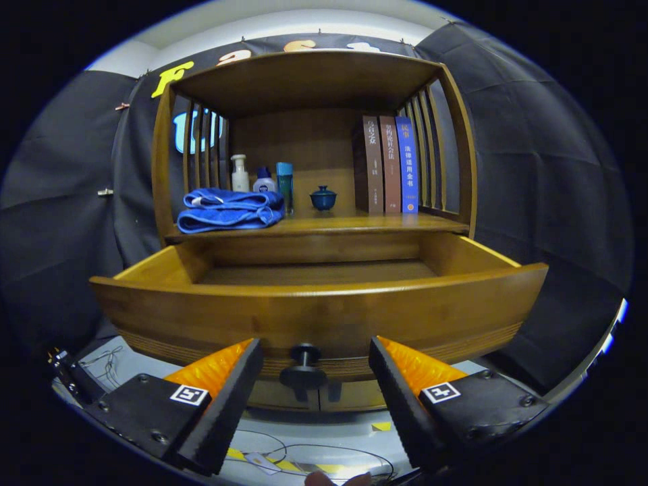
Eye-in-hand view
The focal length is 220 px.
### Is the distance from the camera to point (239,300) smaller than the distance from the camera to the white pump bottle near (240,174)? (Y/N)
Y

### How far does the wooden countertop near (352,225) lie from the point of view of this shot? No need to be exact.
~34cm

### How far is the folded blue towel near (230,216) from me, looking through this camera? No need to be exact.
~34cm

### Measure the straight-line distance from the folded blue towel near (230,216) to the wooden countertop near (352,225). No need to be exact.
~20cm

### I'd like the distance from the camera to the small dark blue lidded cup near (323,198). No need to be exact.
~53cm

